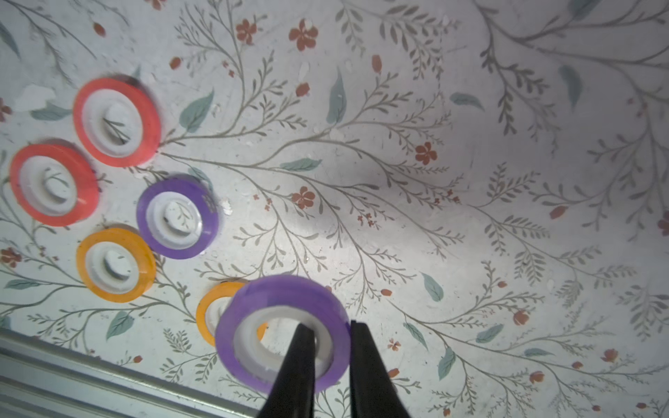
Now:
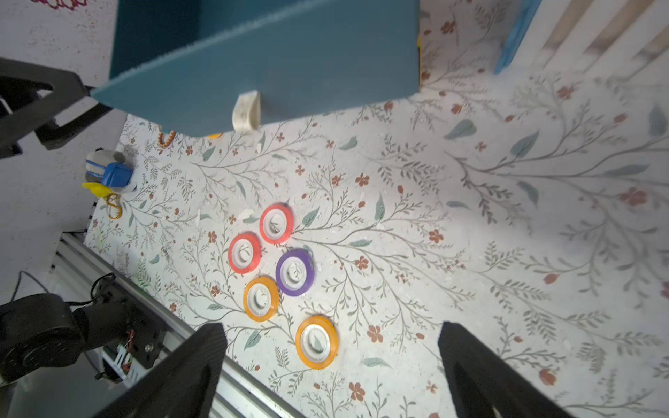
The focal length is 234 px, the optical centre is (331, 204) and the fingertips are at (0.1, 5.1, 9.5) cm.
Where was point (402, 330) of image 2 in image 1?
[363, 288]
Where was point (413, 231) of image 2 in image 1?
[391, 145]
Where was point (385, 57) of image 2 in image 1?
out of view
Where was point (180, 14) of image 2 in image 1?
out of view
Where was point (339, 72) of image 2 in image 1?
out of view
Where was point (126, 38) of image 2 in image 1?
out of view
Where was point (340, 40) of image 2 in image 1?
out of view
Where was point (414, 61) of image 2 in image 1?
out of view
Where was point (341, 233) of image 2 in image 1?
[264, 146]
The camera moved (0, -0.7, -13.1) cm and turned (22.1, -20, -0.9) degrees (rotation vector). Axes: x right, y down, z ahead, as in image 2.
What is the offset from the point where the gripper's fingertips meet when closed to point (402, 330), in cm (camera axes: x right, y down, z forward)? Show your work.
In image 1: (363, 288)
Lens distortion: small
Without the rotation = (363, 288) rotated by (-22.1, 20, 0.9) degrees = (477, 440)
Shift in y = 440 − 330 = 110 px
Pixels from centre = 440 − 204 = 236 px
Depth = (focal length × move down − pixels from centre × move ahead) / shift = (234 × (-0.7) − 236 × (-13.1)) / 110 = (-163.8 − (-3091.6)) / 110 = 2927.8 / 110 = 26.6 cm
Right of the camera ≈ 8.1 cm
Down from the camera ≈ 13.4 cm
From the fingertips = (right, down, depth) − fingertips = (8.1, 13.4, 26.6) − (0.1, 5.1, 9.5) = (8.0, 8.3, 17.1) cm
Between the fingers? no
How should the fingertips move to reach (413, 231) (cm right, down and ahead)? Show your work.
In image 1: (391, 145)
Lens distortion: small
Without the rotation = (391, 145) rotated by (-22.1, 20, 0.9) degrees = (490, 237)
Shift in x = 490 − 413 = 77 px
Pixels from centre = 490 − 331 = 159 px
Depth = (focal length × move right − pixels from centre × move ahead) / shift = (234 × 0 − 159 × (-13.1)) / 77 = (0 − (-2082.9)) / 77 = 2082.9 / 77 = 27.1 cm
Right of the camera ≈ 9.4 cm
Down from the camera ≈ 2.9 cm
From the fingertips = (right, down, depth) − fingertips = (9.4, 2.9, 27.1) − (0.1, 5.1, 9.5) = (9.3, -2.2, 17.6) cm
Between the fingers? no
